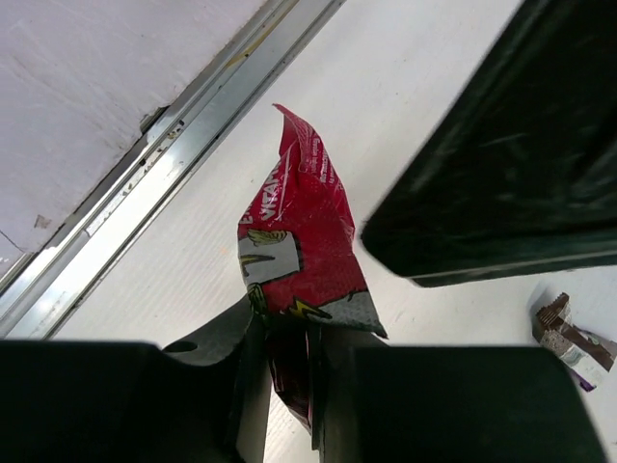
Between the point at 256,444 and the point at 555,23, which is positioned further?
the point at 256,444

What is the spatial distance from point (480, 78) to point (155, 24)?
0.888ft

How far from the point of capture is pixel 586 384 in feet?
1.303

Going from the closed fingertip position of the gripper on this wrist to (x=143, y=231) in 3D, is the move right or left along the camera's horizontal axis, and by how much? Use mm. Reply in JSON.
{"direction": "left", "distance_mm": 113}

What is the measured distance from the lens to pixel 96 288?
26.3 centimetres

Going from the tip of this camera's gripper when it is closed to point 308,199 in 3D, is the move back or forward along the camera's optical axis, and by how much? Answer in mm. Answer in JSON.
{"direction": "back", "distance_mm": 36}

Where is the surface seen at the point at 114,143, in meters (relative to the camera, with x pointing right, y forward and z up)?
(-0.135, 0.260, 0.065)

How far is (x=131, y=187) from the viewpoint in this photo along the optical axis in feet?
0.887

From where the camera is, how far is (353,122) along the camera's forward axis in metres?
0.315

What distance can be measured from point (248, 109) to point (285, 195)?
0.657ft

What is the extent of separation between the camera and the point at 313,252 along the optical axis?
10.6cm

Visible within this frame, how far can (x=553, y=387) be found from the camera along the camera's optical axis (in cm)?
3.2

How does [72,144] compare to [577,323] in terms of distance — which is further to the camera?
[577,323]

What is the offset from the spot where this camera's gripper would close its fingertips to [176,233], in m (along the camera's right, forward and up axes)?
(-0.091, 0.128, 0.019)

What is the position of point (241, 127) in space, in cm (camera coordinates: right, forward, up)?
(-5.2, 28.8, 8.4)

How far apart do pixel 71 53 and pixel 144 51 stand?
46mm

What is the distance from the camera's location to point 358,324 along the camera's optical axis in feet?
0.305

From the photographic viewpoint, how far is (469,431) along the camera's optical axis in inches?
1.18

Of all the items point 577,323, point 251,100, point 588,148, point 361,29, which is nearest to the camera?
point 588,148

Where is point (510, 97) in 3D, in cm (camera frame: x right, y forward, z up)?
(3.7, 6.8, 2.5)

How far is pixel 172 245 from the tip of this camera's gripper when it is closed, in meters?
0.159

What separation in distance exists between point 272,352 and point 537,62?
93 millimetres

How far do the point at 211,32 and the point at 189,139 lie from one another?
8.1 cm

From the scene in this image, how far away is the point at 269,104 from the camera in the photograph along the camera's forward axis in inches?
11.57

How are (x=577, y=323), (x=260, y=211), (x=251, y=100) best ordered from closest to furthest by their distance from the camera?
(x=260, y=211) < (x=251, y=100) < (x=577, y=323)

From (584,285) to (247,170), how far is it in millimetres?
372
